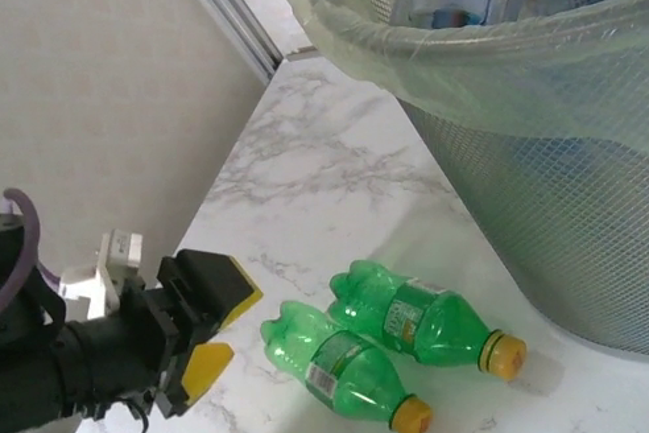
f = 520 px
> Would a negative result for the width of the green bottle seen at (343, 370) minus the width of the cap seen at (413, 416) indicate a calculation mistake?
Yes.
> Which of the green bottle seen at (343, 370) or the cap seen at (413, 416) would need the larger backdrop to be photographed in full?
The green bottle.
